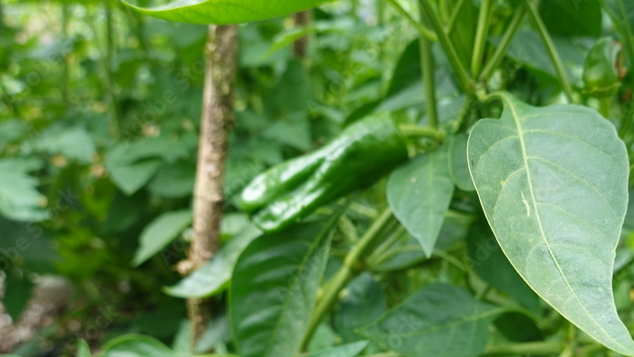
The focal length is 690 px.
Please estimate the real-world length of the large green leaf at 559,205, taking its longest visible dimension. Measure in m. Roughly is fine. 0.09
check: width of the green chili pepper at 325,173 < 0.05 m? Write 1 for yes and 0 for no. 1
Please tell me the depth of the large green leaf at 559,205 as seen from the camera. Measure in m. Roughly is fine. 0.23
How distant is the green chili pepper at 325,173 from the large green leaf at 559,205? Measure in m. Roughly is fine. 0.13
